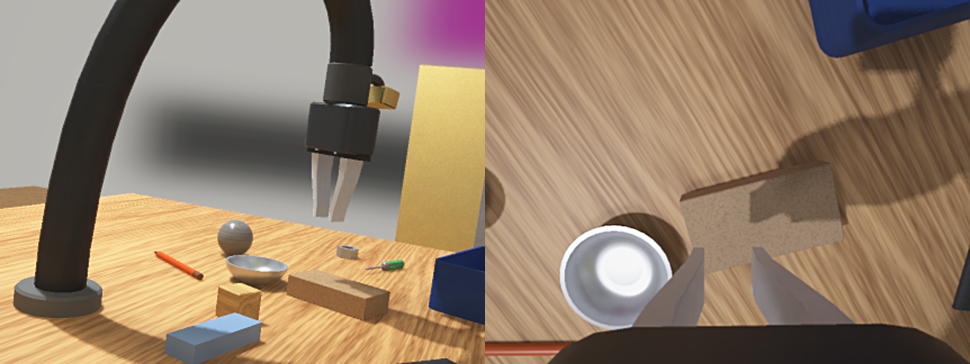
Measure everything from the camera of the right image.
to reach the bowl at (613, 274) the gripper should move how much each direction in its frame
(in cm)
Left by 8.9 centimeters / down by 4.8 centimeters / forward by 9.9 centimeters

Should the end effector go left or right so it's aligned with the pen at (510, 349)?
Left

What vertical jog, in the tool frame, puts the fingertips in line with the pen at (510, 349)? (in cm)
Down by 11.3 centimeters

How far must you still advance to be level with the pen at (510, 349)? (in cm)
9.6 centimeters

